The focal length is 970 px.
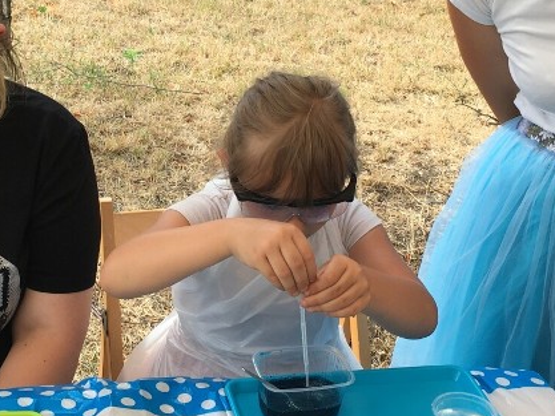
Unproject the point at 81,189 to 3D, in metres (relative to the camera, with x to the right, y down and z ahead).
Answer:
(-0.36, -0.03, 1.76)

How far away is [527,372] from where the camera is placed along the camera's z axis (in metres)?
1.67

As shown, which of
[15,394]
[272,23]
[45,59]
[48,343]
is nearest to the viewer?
[15,394]

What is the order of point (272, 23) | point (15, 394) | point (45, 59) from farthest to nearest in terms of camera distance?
point (272, 23) > point (45, 59) > point (15, 394)

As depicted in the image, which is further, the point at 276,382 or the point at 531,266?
the point at 531,266

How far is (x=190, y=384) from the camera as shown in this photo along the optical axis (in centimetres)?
153

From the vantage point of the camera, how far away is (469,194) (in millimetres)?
2177

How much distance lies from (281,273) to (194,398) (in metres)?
0.23

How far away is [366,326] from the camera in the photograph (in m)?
2.17

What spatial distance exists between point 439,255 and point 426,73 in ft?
10.6

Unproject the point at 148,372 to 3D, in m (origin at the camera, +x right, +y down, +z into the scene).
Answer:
(-0.27, 0.35, 2.06)

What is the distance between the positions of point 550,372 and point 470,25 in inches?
29.9

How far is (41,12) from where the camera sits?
5461mm

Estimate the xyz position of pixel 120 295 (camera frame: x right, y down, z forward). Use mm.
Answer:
(-297, 166, 1824)

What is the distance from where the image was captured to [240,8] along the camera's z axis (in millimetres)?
5935

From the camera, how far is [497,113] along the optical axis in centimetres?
230

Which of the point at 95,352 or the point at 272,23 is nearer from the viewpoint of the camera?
the point at 95,352

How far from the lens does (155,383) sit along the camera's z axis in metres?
1.51

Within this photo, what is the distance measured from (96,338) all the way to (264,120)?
1.53 m

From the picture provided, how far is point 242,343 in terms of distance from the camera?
200 cm

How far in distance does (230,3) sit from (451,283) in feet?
13.6

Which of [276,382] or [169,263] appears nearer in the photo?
[276,382]

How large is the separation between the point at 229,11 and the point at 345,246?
414cm
